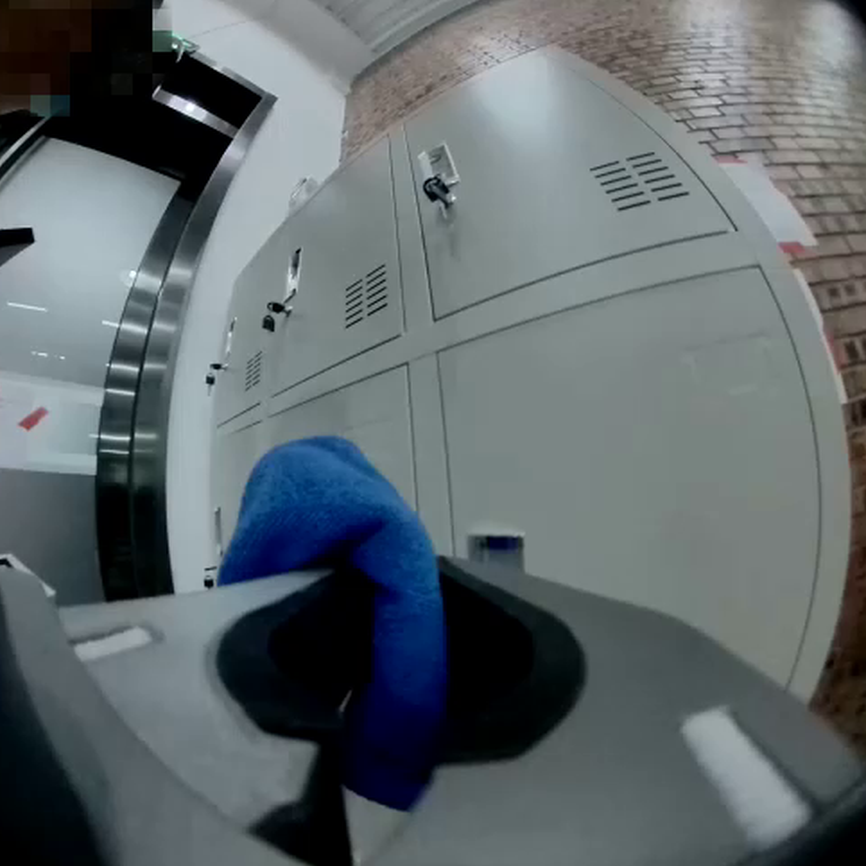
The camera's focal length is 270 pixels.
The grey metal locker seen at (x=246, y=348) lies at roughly 50.6 cm from the camera.
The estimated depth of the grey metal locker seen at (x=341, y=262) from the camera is 34.0 cm.
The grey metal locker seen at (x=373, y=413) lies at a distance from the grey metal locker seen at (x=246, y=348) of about 41.1 cm.
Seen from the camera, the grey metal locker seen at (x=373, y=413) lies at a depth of 26.4 cm.
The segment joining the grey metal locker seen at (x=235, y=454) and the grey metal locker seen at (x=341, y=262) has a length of 39.2 cm.
